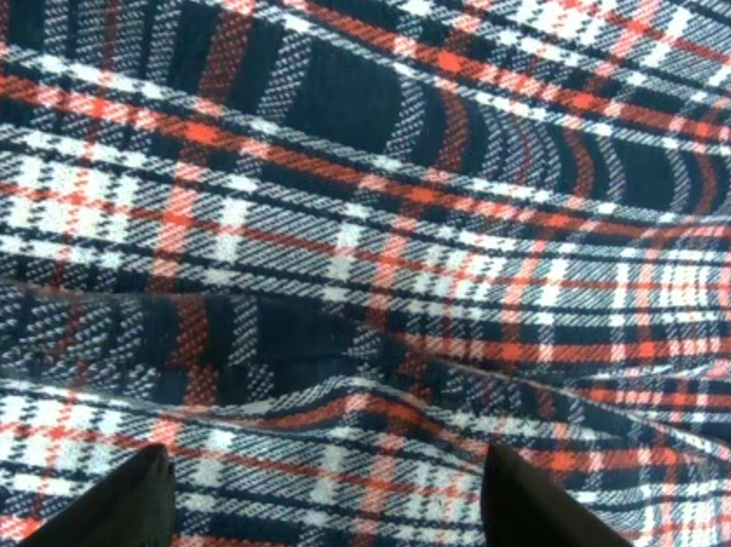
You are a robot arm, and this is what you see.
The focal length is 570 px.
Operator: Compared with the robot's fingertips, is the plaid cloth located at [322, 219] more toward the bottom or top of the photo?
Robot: top
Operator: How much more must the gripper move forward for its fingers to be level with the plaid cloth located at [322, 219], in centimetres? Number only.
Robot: 5.0
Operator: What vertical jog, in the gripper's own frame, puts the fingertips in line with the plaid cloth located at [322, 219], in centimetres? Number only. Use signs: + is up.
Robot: 2.6
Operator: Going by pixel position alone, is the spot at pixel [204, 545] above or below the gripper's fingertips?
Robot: below
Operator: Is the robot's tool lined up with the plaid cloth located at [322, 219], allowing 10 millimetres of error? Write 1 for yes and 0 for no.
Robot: 0
